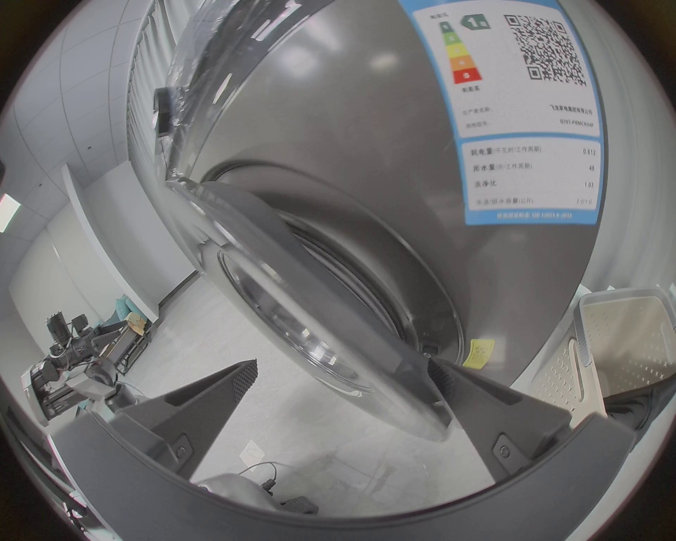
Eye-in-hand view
Point (473, 333) and point (276, 421): which one is nearer to the camera? Answer: point (473, 333)
distance camera point (390, 430) Answer: 427 mm
I'd like the distance from the camera to point (368, 242). Answer: 117 mm
